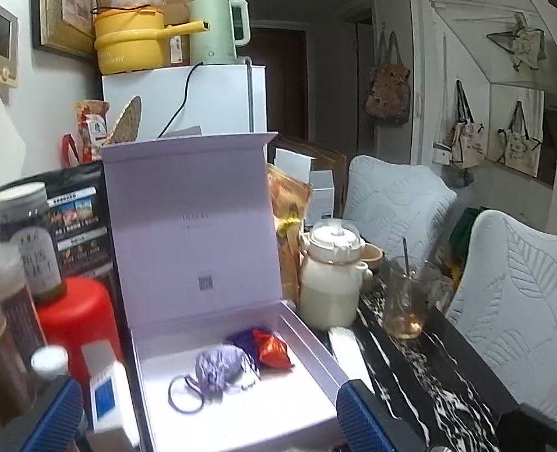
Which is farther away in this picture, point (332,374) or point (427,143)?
Point (427,143).
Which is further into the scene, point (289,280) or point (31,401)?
Point (289,280).
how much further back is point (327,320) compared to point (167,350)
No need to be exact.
72 mm.
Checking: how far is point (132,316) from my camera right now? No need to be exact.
424 mm.
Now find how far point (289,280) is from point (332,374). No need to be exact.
170 mm.
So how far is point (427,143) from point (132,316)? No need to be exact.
2009 mm.
